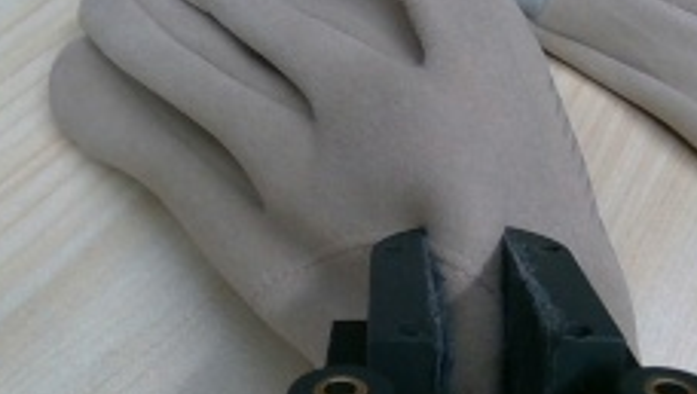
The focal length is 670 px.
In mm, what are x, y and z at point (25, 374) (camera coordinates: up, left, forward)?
(-38, 67, 143)

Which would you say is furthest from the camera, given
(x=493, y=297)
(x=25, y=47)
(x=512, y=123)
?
(x=25, y=47)

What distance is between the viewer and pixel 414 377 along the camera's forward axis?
0.249ft

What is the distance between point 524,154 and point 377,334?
2.22 inches

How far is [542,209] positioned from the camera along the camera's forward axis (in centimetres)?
11.4

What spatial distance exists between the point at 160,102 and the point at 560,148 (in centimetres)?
9.8

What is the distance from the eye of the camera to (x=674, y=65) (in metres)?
0.18

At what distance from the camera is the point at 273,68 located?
0.15 meters

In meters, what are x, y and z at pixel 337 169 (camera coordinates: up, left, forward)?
(0.005, 0.002, 0.123)

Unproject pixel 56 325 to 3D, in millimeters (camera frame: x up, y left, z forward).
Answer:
(-28, 63, 149)

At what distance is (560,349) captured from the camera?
73 mm

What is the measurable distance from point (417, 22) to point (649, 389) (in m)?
0.09

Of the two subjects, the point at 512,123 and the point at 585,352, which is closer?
the point at 585,352

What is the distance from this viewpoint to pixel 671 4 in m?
0.19

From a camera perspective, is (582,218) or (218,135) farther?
(218,135)

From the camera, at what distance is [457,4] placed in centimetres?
13.3

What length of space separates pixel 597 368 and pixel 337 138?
6.7cm

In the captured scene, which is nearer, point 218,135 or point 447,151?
point 447,151

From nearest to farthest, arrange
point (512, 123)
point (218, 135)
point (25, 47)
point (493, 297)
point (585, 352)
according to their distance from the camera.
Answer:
1. point (585, 352)
2. point (493, 297)
3. point (512, 123)
4. point (218, 135)
5. point (25, 47)

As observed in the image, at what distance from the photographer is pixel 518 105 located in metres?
0.13

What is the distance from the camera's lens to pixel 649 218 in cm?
17.3

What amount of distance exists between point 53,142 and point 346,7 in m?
0.08

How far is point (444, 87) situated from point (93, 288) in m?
0.09
